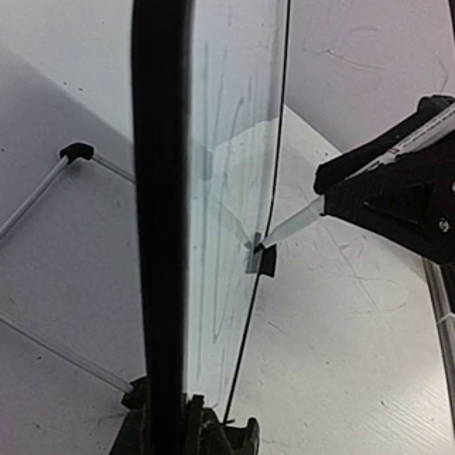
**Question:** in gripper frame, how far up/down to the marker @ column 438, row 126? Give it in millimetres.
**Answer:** Up 22 mm

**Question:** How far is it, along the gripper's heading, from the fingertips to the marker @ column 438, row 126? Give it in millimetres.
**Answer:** 135 mm

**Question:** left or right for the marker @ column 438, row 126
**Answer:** Right

